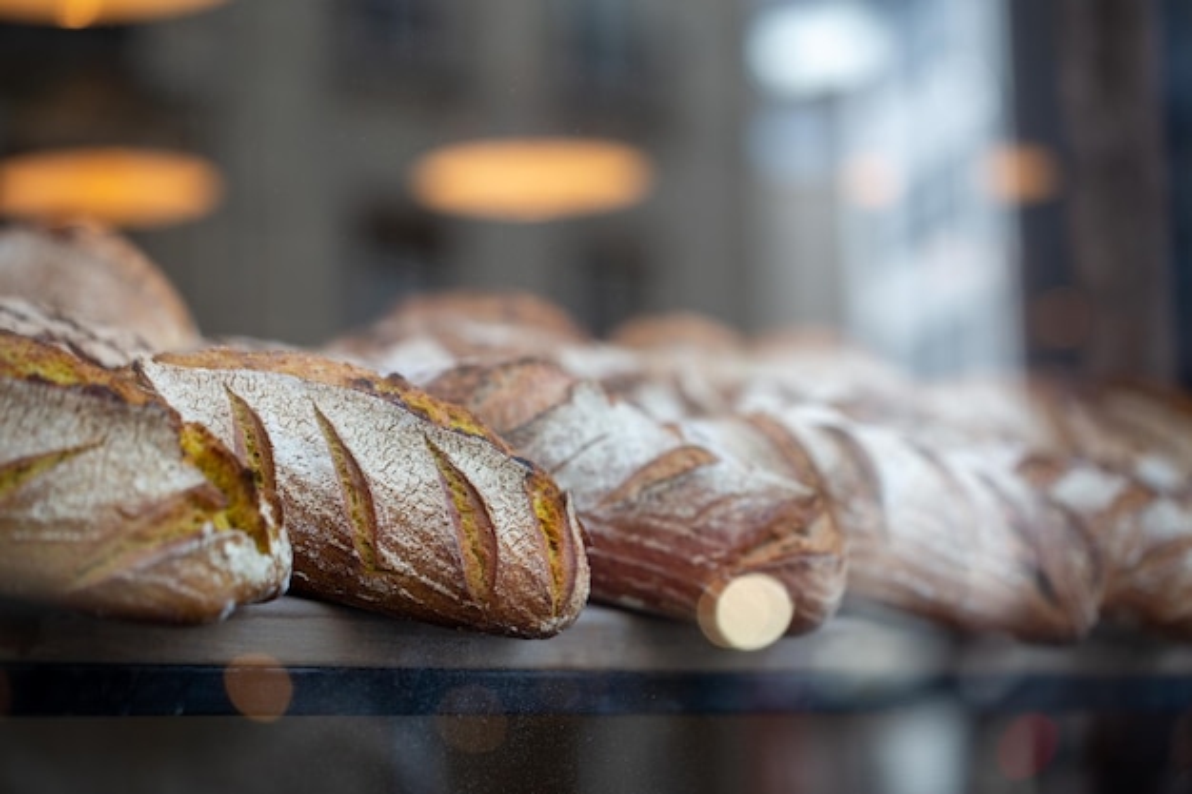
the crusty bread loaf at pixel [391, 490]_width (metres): 0.08
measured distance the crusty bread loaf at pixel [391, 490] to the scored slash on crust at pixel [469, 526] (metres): 0.03
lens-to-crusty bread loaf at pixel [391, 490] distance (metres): 0.89
